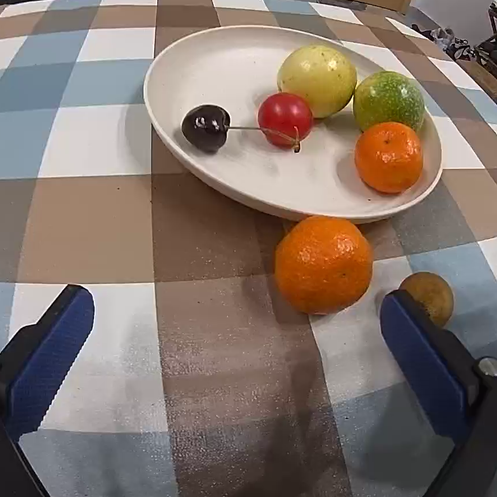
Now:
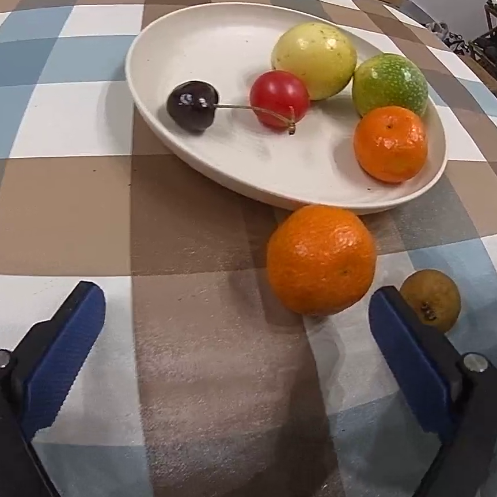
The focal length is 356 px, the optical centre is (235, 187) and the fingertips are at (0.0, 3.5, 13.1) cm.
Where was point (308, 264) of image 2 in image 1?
[310, 268]
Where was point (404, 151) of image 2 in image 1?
[401, 164]
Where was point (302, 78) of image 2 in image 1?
[305, 99]
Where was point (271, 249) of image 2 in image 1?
[278, 256]
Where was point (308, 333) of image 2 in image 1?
[314, 330]
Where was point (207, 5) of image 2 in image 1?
[215, 29]
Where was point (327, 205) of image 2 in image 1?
[329, 216]
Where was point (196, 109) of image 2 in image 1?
[209, 131]
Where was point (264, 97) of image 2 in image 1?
[271, 118]
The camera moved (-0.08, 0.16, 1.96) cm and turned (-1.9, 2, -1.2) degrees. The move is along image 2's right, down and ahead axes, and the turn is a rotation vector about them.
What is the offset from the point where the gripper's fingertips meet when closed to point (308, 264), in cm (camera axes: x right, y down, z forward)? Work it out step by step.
In image 1: (310, 268)
Lens distortion: too large to triangulate
Depth ≈ 12.6 cm
Right of the camera = (x - centre x) · depth / focal length = (308 - 235) · 12.6 / 356 = 2.6 cm
Down from the camera = (y - centre y) · depth / focal length = (264 - 187) · 12.6 / 356 = 2.7 cm
From the fingertips = (right, down, depth) - fingertips = (2.6, 2.7, 12.6) - (0.0, 3.5, 13.1) = (2.6, -0.8, -0.5) cm
Would the fingertips close on that exact spot? maybe
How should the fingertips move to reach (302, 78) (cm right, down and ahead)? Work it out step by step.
In image 1: (305, 99)
Lens distortion: too large to triangulate
Depth ≈ 21.5 cm
Right of the camera ≈ 4.2 cm
Down from the camera ≈ -6.9 cm
From the fingertips = (right, down, depth) - fingertips = (4.2, -6.9, 21.5) - (0.0, 3.5, 13.1) = (4.2, -10.4, 8.4) cm
Would the fingertips close on that exact spot? no
